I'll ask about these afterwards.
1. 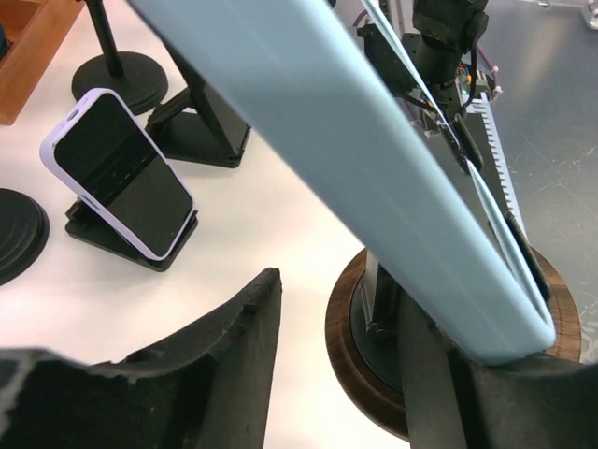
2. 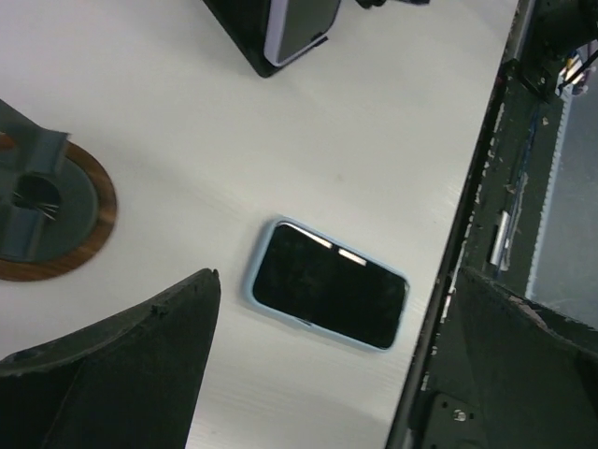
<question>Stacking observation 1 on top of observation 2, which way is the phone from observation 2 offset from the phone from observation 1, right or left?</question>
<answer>right</answer>
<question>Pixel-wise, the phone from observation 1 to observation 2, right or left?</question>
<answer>right</answer>
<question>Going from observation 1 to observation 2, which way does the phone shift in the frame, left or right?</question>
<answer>right</answer>
